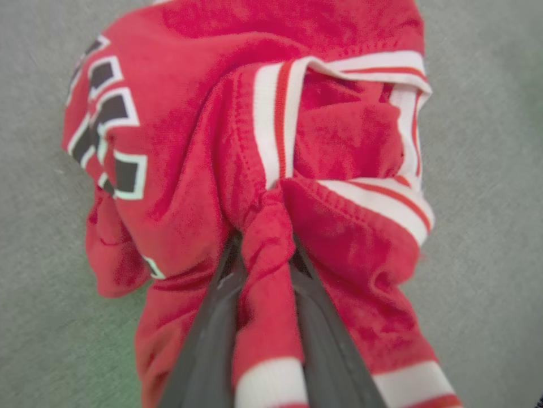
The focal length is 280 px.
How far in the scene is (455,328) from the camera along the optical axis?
17.3cm

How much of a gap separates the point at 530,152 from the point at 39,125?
1.117ft

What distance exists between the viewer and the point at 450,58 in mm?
217

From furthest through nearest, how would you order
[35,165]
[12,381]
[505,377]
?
[505,377] > [35,165] > [12,381]

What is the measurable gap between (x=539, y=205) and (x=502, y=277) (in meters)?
0.073

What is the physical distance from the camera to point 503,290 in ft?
0.616

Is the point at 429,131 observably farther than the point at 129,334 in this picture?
Yes

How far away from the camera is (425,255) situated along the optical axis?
175 mm

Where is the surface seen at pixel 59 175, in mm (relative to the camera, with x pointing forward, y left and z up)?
(138, 109, 15)

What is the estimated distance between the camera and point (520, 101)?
0.225 meters

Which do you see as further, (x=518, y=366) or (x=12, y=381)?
(x=518, y=366)

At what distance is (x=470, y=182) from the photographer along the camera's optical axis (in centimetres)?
19.5

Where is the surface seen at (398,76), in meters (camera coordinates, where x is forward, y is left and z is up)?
(0.120, -0.056, 0.056)

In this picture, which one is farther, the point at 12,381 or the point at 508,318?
the point at 508,318

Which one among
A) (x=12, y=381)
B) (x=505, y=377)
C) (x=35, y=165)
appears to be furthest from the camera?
(x=505, y=377)

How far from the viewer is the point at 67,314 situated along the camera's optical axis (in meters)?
0.124

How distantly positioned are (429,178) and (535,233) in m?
0.102

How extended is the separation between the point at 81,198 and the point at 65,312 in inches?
2.13

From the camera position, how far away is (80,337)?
12.3 cm

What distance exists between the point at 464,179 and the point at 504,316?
0.312ft

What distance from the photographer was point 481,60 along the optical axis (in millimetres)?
226

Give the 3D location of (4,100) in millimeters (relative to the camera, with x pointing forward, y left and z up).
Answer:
(138, 143, 55)

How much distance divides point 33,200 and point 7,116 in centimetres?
5.0
